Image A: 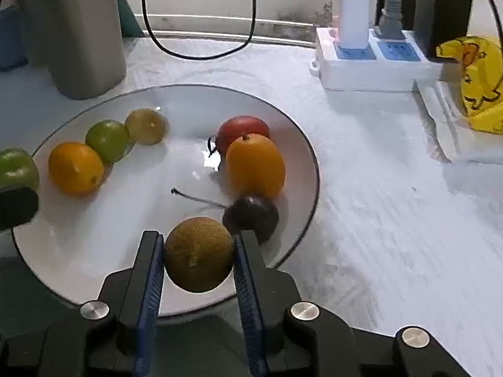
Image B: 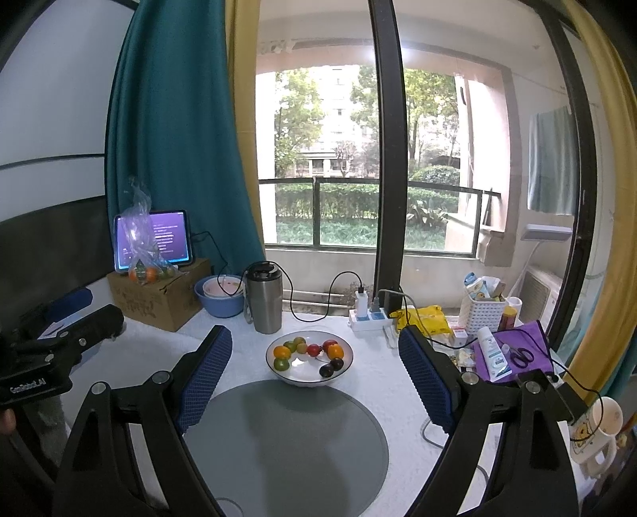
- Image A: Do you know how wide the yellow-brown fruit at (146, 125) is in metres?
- 0.028 m.
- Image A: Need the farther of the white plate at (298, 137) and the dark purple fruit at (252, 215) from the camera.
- The white plate.
